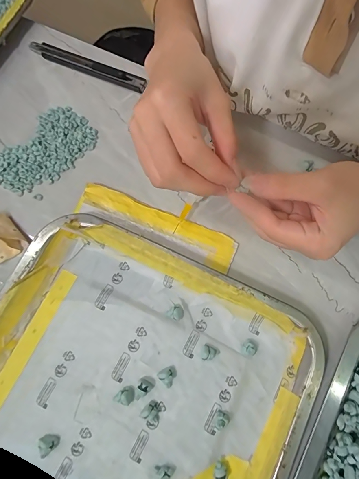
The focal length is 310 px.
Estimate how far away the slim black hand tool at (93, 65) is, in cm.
32.0
